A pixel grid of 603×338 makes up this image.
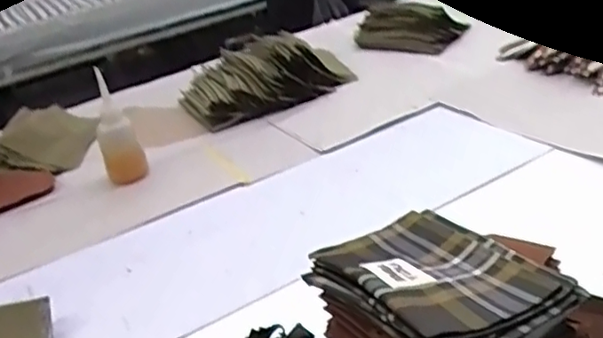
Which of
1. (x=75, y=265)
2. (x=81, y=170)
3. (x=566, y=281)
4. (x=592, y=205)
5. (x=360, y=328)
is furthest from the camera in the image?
(x=81, y=170)

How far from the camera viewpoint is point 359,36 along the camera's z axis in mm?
1259

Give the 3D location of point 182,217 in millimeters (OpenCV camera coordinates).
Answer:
(-160, 66, 824)

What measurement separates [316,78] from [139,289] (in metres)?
0.533

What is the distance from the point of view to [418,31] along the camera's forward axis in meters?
1.237

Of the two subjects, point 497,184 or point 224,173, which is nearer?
point 497,184

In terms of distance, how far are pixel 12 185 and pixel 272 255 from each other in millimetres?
462

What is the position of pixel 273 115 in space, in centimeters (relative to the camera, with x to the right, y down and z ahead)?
(-4.9, -9.1, 104.8)

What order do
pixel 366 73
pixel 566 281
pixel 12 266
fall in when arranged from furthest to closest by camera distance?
pixel 366 73 > pixel 12 266 > pixel 566 281

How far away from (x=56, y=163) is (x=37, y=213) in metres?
0.147

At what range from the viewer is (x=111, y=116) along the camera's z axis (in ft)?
2.882

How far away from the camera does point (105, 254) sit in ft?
2.636

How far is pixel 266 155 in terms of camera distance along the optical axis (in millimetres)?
960

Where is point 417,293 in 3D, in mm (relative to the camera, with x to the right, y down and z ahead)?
(89, 95, 466)

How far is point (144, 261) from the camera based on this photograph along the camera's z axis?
77.9 cm

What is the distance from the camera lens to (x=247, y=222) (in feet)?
2.652

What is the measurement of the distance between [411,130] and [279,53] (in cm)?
28.1

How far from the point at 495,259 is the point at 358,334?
0.131m

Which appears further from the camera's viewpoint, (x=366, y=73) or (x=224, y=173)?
(x=366, y=73)

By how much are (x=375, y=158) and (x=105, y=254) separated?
40.4cm

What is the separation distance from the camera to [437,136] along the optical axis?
934mm

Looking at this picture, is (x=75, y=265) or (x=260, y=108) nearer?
(x=75, y=265)

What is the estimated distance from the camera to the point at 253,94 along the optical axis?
1.041 m
